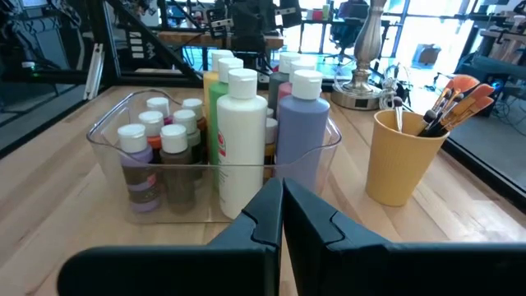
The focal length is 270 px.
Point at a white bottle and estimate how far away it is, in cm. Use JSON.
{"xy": [242, 106], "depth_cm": 23.7}
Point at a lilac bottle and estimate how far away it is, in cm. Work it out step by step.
Location: (304, 108)
Edge pixels: (278, 124), (324, 132)
Size in pixels = sqrt((324 - 278)^2 + (132 - 124)^2) = 47 px
Physical size: about 4.4 cm
Distance = focal length * physical size / size in pixels = 270 * 4.4 / 47 = 25.3 cm
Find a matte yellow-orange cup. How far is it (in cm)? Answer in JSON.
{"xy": [403, 151], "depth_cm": 29.3}
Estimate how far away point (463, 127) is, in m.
2.714
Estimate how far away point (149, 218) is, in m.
0.291
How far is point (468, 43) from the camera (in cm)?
339.8
